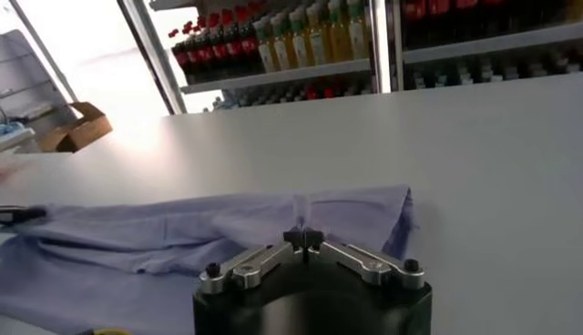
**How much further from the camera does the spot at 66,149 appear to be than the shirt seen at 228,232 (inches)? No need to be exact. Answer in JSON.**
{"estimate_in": 84}

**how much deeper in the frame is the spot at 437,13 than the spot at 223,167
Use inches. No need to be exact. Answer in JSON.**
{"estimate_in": 16}

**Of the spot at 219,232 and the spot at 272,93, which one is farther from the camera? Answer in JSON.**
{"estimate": "spot at 272,93"}

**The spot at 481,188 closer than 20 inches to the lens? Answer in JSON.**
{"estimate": true}

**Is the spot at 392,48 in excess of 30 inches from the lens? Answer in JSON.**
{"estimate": true}

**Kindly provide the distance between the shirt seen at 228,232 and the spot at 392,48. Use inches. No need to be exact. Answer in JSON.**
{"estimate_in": 33}

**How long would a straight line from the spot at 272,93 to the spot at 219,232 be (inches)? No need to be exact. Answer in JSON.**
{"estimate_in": 48}

